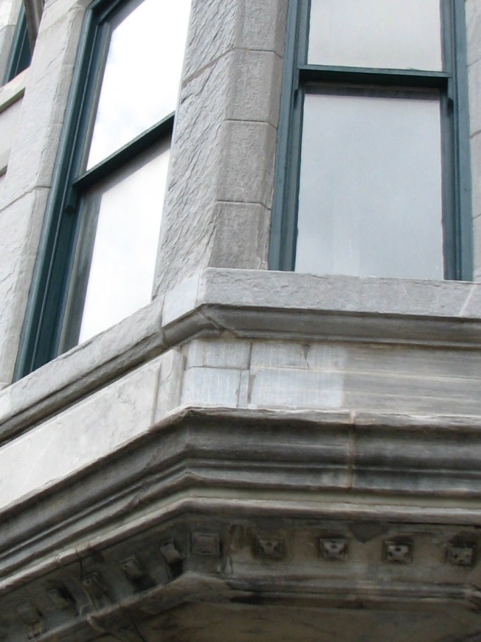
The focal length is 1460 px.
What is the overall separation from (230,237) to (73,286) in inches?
58.7

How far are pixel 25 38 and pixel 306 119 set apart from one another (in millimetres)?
5968

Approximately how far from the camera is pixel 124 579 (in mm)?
5371

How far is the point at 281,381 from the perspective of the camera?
5.44m

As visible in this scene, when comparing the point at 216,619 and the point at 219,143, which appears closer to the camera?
the point at 216,619

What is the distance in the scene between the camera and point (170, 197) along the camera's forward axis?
644cm

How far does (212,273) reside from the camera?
5737mm

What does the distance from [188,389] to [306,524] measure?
0.72m

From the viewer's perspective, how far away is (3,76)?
466 inches

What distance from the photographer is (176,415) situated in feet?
16.9

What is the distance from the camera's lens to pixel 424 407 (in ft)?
17.3

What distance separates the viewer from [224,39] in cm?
673

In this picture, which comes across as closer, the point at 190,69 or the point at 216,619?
the point at 216,619

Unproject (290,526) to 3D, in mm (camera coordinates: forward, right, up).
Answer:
(5080, 173, -713)

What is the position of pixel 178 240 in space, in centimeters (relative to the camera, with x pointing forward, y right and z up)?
(616, -26, 34)

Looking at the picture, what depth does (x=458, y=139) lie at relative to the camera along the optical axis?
636cm

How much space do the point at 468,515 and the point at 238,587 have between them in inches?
33.3

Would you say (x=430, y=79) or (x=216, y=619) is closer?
(x=216, y=619)

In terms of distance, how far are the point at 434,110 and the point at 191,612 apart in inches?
103

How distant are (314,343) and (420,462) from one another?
0.72m

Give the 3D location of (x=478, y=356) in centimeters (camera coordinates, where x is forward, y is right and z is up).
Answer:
(543, 88, -13)
